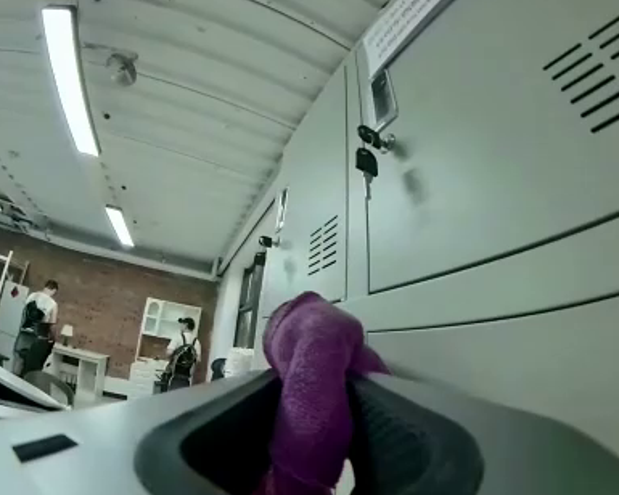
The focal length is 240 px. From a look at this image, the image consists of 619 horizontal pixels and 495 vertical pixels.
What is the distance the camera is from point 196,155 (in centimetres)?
203.6

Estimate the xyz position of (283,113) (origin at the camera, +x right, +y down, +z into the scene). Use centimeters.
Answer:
(-19.2, -98.4, 164.6)

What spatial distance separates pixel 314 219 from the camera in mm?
328

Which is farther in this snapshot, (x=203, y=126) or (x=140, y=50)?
(x=203, y=126)

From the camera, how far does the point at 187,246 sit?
3.976m

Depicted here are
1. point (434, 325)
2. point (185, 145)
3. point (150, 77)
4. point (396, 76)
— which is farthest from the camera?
point (185, 145)

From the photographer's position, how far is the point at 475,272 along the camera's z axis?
0.382 ft

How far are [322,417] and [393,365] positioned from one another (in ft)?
0.305

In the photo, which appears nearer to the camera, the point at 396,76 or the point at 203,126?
the point at 396,76

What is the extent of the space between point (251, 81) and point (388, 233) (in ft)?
5.551

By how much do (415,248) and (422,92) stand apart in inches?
5.79

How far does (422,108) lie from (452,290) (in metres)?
0.158

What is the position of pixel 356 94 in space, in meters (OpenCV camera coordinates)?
(0.065, -0.219, 0.309)

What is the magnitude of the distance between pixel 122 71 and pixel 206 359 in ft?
13.743

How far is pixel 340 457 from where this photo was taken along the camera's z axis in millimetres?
73

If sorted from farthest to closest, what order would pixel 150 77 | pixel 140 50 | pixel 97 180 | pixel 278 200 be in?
pixel 97 180, pixel 150 77, pixel 140 50, pixel 278 200

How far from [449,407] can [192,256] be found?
4749 mm

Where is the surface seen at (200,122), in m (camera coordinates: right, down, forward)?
(-0.865, -0.981, 1.710)

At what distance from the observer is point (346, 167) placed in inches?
11.04

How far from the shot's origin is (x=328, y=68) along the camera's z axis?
1.322m

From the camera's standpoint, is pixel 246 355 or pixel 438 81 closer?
pixel 438 81

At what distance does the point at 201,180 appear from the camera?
2.380 m

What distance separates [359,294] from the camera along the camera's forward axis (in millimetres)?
203
